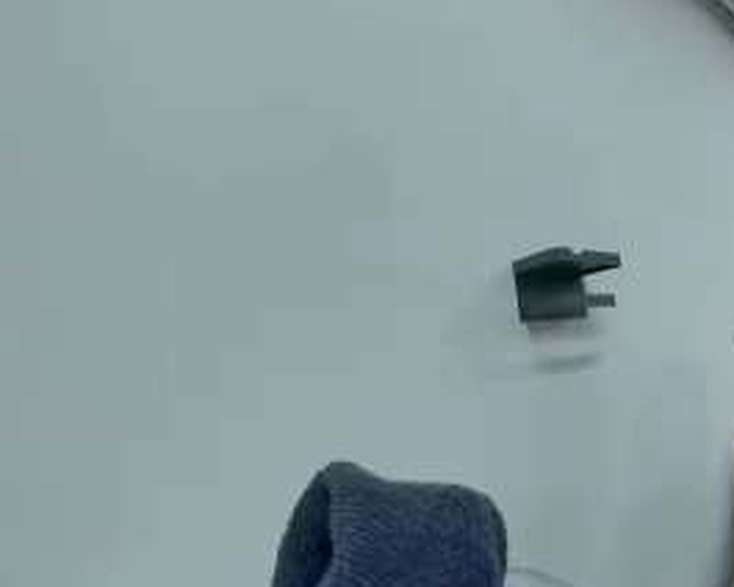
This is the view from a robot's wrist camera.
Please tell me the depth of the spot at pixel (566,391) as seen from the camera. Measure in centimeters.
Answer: 64.3 centimeters
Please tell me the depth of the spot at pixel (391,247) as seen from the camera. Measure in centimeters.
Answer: 57.4 centimeters
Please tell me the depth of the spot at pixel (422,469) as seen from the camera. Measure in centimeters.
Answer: 51.7 centimeters
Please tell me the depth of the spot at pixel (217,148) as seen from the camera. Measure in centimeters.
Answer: 51.4 centimeters
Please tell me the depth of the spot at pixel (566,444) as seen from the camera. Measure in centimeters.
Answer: 61.9 centimeters
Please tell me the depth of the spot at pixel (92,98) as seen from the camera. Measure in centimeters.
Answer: 46.8 centimeters
